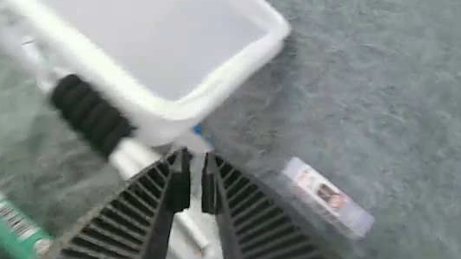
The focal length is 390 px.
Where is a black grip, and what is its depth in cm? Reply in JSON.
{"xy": [94, 117], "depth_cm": 17.7}
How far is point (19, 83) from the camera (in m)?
0.276
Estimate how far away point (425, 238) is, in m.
0.245
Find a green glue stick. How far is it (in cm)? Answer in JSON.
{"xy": [4, 226], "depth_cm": 21.9}
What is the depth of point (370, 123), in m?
0.293
